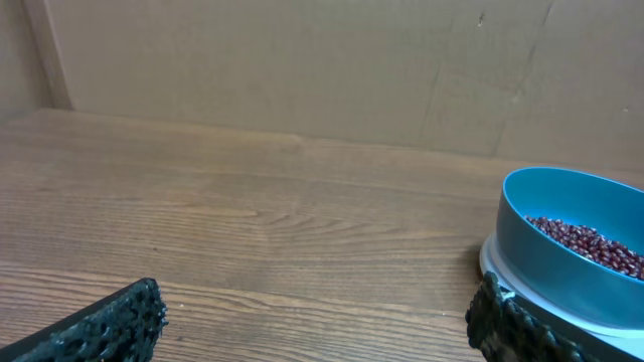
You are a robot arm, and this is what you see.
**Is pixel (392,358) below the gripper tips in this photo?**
Yep

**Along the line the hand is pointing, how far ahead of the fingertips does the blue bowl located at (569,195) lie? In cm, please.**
23.6 centimeters

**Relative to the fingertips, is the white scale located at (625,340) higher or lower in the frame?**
Lower

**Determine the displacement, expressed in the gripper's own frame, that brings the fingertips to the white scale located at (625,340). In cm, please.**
23.2 centimeters right, 14.6 centimeters down, 10.0 centimeters forward

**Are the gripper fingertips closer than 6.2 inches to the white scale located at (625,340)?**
Nope

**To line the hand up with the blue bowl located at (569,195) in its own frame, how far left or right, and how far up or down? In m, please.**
0.264 meters right, 0.094 meters down

